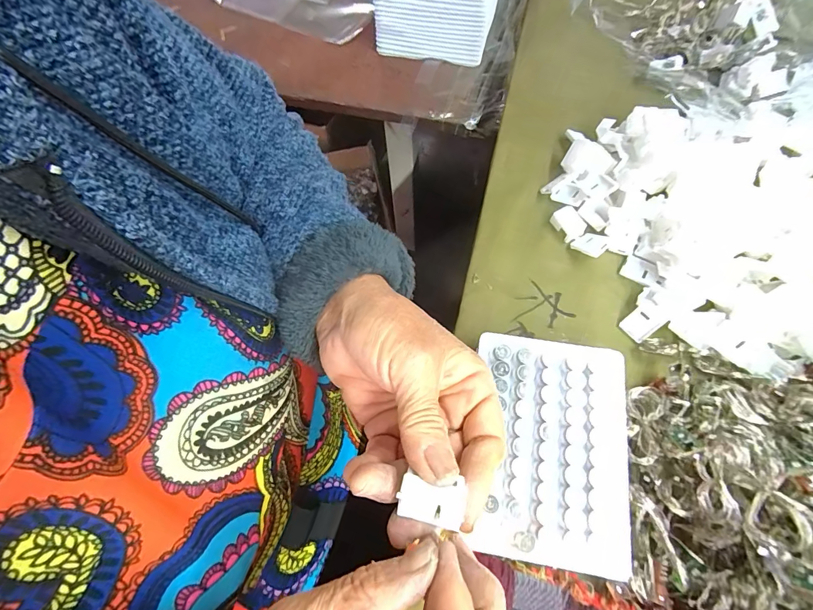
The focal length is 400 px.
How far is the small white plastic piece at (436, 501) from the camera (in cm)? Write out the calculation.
Opposite edges: (396, 496), (466, 506)
Real size ~ 2.9 cm
Apparent size = sqrt((466 - 396)**2 + (506 - 496)**2) = 71 px
Distance = focal length * real size / apparent size = 400 * 2.9 / 71 = 16.3 cm
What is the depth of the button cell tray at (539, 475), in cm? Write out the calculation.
Opposite edges: (547, 340), (547, 567)
Real size ~ 14.0 cm
Apparent size = 567 - 340 = 227 px
Distance = focal length * real size / apparent size = 400 * 14.0 / 227 = 24.7 cm
